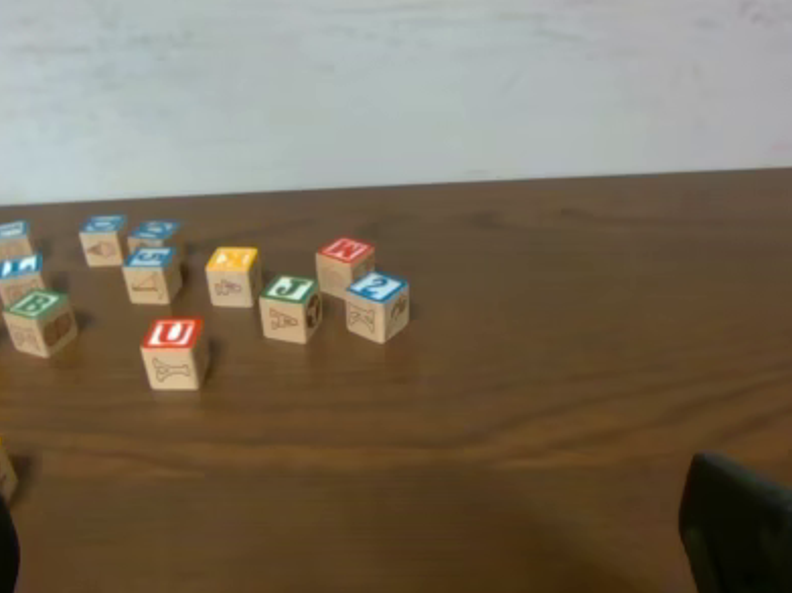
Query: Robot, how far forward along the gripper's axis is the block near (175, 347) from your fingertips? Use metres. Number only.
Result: 0.251
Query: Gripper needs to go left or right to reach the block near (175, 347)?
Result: left
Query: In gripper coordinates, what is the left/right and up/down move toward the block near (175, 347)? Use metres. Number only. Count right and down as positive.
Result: [-0.087, 0.110]
